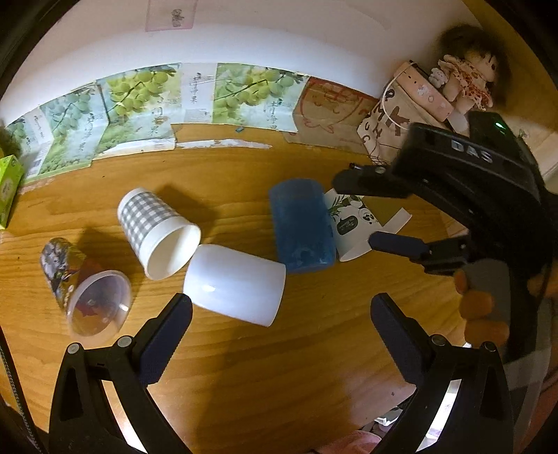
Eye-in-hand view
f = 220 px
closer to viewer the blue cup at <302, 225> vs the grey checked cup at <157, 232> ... The grey checked cup
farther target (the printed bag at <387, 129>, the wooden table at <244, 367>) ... The printed bag
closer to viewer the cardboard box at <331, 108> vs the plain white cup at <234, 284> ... The plain white cup
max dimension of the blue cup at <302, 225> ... 10.8 cm
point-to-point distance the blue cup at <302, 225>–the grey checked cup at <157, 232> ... 14.5 cm
